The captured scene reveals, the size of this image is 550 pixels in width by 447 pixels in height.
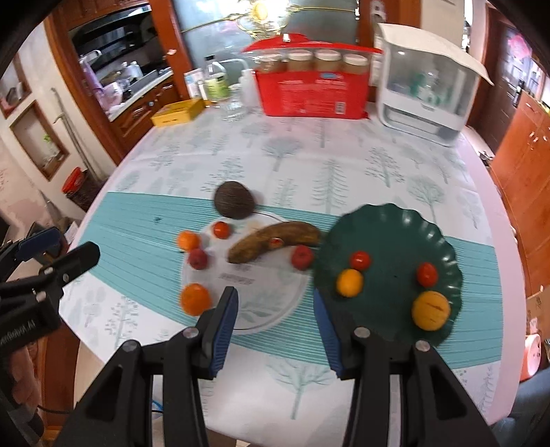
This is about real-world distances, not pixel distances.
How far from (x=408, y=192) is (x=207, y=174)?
42.0cm

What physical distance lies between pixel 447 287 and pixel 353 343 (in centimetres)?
28.0

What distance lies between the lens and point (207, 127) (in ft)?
1.864

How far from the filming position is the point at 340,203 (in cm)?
35.5

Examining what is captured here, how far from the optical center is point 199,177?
43.9 cm

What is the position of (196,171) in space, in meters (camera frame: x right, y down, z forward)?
(-0.178, -0.120, 0.452)

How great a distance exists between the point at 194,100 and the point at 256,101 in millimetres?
233

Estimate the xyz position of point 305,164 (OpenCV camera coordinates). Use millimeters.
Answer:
(62, -121, 418)

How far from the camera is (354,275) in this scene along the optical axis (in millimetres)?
250

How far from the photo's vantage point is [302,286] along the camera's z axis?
28.4 centimetres

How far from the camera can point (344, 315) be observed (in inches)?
3.44

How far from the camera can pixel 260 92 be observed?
492 mm

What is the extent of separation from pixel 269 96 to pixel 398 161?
0.356 metres

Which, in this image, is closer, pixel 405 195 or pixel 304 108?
pixel 405 195

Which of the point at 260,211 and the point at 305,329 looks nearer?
the point at 305,329

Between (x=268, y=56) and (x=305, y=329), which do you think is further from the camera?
(x=268, y=56)

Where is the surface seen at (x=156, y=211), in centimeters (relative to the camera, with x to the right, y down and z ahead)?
(-25.1, -2.8, 40.1)

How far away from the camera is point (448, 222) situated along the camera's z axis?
11.95 inches

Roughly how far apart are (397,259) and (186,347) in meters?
0.301

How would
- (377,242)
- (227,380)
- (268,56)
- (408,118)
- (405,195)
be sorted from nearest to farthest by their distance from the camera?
(227,380) < (377,242) < (405,195) < (268,56) < (408,118)

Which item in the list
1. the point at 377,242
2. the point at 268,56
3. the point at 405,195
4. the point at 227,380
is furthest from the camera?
the point at 268,56

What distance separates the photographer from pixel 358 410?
0.127 ft

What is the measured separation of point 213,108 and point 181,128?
138mm
